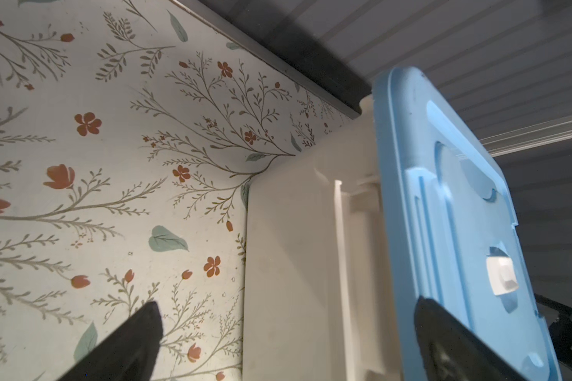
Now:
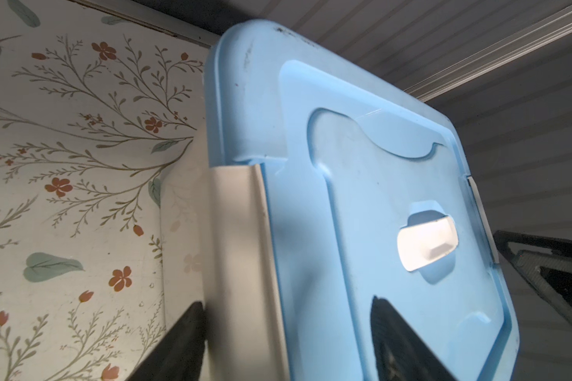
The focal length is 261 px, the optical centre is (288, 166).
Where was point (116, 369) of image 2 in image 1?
[199, 350]
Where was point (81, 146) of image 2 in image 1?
[200, 143]
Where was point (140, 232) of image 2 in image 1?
[231, 228]
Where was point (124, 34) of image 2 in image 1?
[239, 58]
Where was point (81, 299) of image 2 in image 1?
[183, 276]
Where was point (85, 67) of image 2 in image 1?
[211, 79]
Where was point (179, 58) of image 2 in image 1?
[274, 86]
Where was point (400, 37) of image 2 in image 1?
[453, 102]
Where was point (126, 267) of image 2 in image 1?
[217, 257]
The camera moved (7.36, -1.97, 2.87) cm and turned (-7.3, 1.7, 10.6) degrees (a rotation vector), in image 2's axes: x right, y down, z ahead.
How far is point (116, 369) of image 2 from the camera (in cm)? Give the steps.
Same point in image 1: (199, 350)
Lens distortion: small, but non-square pixels can throw off triangulation
Depth ≈ 19.2 cm
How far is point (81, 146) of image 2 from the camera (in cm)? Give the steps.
Same point in image 1: (200, 143)
Lens distortion: small
Corrected for the turn = (200, 143) rotated by (7.3, -1.7, -10.6) degrees = (184, 127)
Disparity in x = 184 − 81 = 103 px
Pixels from centre = 184 − 288 = -104 px
Depth = (focal length × move right − pixels from centre × move ahead) / disparity = (261 × 7.36 − (-104) × 2.87) / 103 = (1920.96 − (-298.48)) / 103 = 2219.44 / 103 = 21.5 cm
